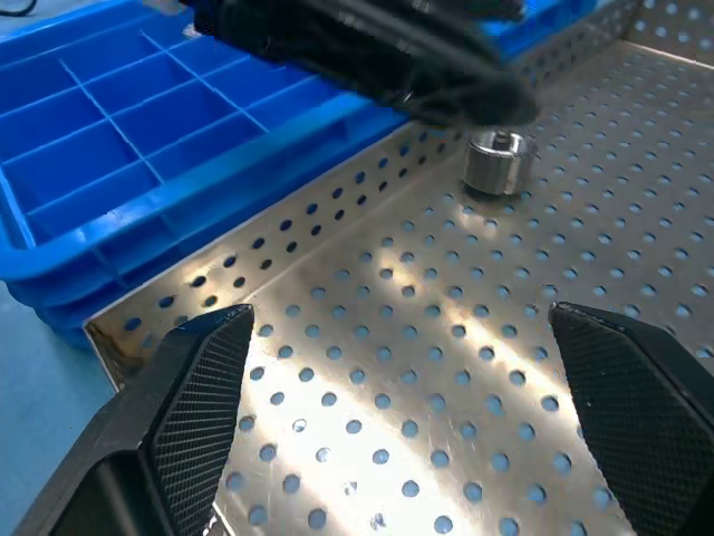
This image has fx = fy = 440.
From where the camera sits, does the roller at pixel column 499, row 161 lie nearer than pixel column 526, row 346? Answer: Nope
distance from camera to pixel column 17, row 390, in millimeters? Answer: 210
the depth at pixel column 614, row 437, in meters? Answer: 0.076
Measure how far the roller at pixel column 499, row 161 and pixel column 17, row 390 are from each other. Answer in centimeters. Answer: 26.6
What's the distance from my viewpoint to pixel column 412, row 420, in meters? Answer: 0.174
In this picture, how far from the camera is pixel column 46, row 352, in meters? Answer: 0.217
